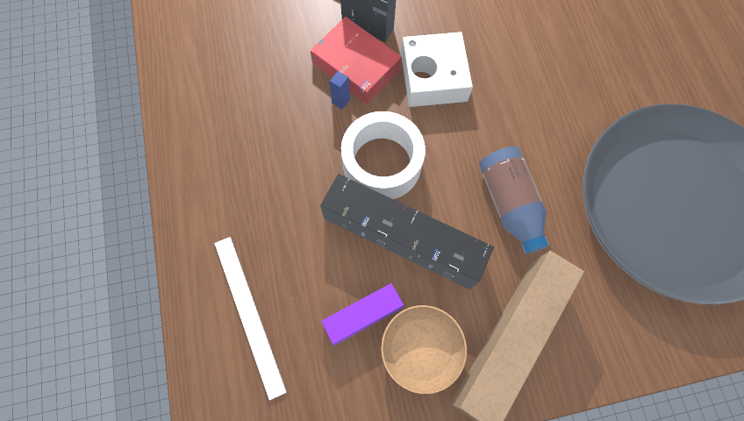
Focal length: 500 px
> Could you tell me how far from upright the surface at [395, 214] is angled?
~90 deg
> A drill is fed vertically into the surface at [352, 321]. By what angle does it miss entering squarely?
~0 deg
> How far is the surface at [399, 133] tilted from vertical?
~0 deg
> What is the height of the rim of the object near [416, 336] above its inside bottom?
~1 inch
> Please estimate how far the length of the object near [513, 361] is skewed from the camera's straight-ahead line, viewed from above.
~32 deg
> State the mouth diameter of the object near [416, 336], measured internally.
~4 inches
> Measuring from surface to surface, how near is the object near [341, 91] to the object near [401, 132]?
~2 inches
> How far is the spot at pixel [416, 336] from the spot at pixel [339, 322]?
~4 inches
